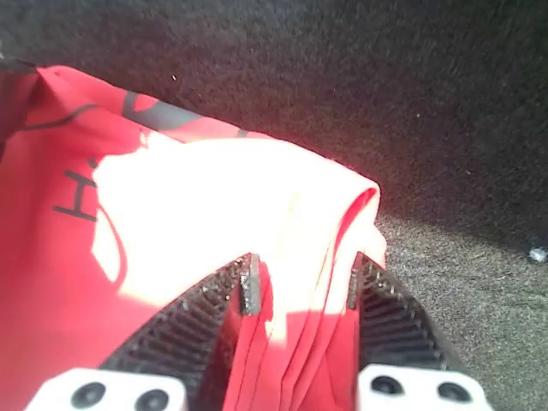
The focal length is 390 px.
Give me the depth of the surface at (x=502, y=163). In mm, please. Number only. 174
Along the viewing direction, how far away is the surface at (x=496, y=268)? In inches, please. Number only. 7.1
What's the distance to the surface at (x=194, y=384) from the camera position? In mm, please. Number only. 80
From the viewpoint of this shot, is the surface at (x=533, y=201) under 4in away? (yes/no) no
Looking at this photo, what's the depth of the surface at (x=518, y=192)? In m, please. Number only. 0.175
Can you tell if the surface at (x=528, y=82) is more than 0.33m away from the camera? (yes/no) no
